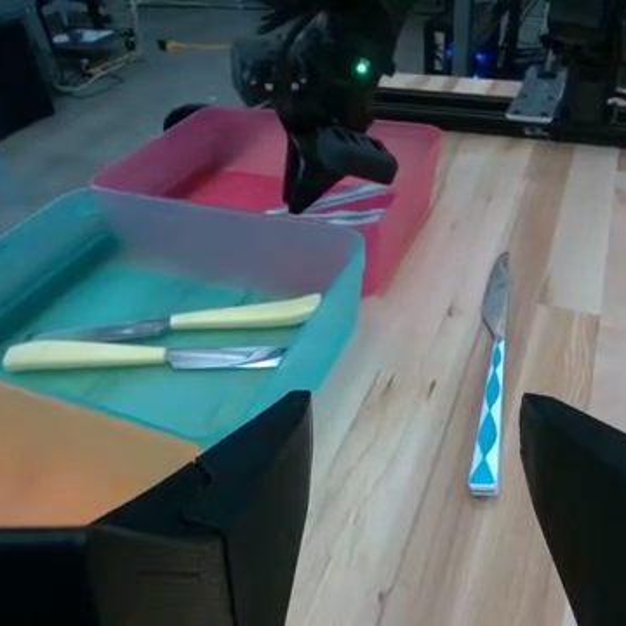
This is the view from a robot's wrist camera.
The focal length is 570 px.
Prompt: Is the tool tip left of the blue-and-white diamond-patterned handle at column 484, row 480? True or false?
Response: true

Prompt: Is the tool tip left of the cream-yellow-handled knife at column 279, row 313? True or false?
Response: false

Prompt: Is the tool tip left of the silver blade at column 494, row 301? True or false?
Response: true

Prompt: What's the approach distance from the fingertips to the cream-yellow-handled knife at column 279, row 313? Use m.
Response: 0.270 m

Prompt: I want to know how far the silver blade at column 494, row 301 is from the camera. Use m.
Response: 0.412 m

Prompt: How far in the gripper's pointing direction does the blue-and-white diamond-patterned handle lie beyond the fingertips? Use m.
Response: 0.144 m

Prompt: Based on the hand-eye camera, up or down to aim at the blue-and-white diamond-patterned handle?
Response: down

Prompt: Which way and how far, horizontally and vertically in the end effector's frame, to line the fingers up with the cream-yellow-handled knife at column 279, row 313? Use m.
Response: left 0.070 m, then down 0.075 m

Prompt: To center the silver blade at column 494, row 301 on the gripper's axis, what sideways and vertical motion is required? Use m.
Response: right 0.084 m, then down 0.074 m

